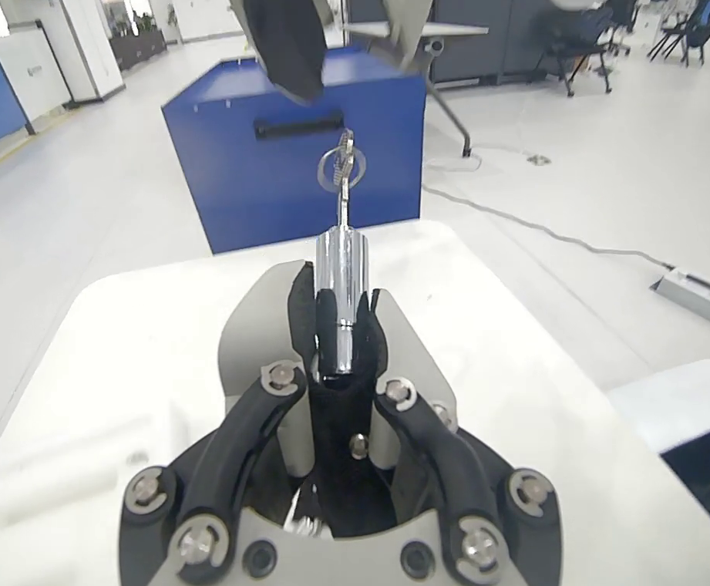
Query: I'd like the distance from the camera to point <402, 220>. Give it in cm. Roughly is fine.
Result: about 71 centimetres
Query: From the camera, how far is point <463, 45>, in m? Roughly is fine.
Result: about 3.66 metres
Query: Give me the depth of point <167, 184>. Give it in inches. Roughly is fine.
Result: about 97 inches
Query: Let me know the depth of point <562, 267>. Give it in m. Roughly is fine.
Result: about 1.52 metres
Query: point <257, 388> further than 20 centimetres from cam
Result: no
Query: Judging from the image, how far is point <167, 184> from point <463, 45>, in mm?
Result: about 3157 millimetres
